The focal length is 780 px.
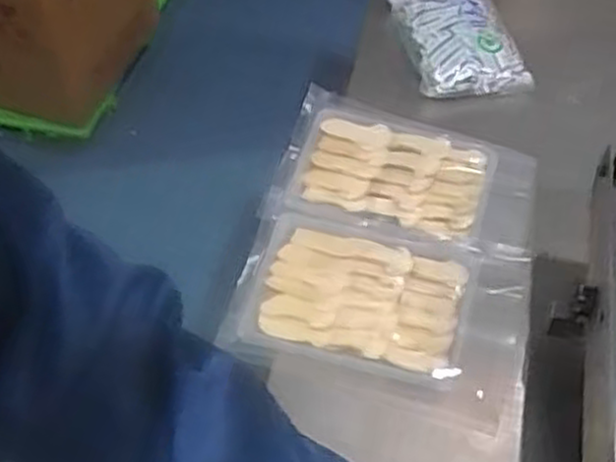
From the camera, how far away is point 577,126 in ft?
3.184

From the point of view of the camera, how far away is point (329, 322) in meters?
0.738

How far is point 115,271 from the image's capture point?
1.342 ft

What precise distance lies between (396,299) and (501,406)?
0.136 metres

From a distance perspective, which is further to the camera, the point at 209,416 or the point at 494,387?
the point at 494,387

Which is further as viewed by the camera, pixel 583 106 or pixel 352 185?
pixel 583 106

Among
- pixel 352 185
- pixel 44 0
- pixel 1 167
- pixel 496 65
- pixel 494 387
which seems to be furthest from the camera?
pixel 44 0

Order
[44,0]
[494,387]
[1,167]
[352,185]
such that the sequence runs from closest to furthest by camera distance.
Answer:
[1,167], [494,387], [352,185], [44,0]

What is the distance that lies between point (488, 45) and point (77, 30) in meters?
1.123

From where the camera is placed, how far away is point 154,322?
414 mm

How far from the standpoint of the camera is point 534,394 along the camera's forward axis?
0.883 meters

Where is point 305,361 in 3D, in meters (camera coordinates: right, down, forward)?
(-0.002, 0.120, 0.725)

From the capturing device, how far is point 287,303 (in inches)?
29.54

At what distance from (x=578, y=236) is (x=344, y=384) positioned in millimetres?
310

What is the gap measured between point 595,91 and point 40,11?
1275 millimetres

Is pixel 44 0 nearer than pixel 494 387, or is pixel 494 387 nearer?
pixel 494 387

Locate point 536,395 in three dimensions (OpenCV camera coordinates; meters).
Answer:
(0.259, 0.186, 0.882)

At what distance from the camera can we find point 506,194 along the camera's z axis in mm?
823

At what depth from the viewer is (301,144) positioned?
88.5 cm

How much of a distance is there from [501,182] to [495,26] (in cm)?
26.4

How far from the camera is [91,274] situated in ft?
1.310

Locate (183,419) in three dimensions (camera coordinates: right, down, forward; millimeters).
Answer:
(-60, 91, 385)

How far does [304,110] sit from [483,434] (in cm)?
41.7
